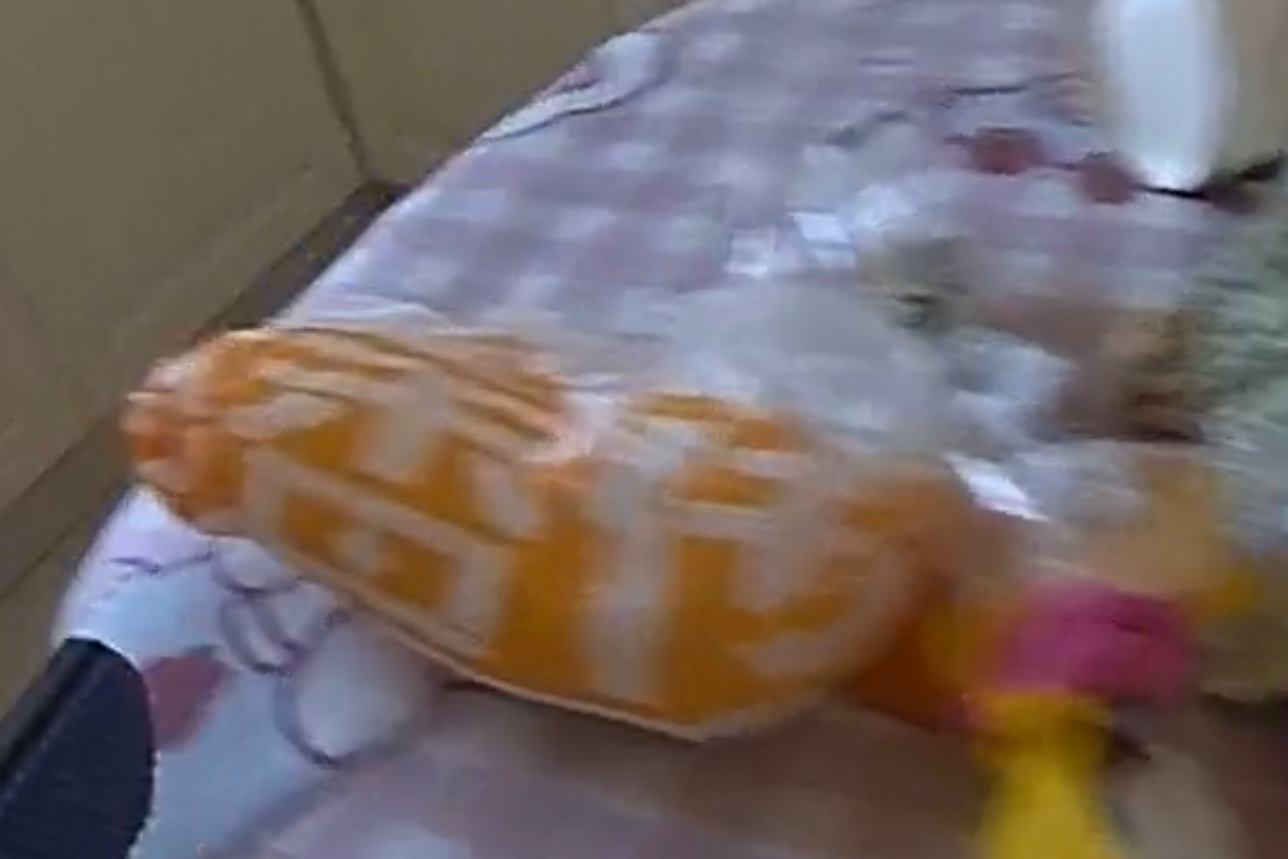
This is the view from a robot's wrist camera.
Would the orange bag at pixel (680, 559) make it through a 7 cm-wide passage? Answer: yes
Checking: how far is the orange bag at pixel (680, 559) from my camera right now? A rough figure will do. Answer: about 18 cm
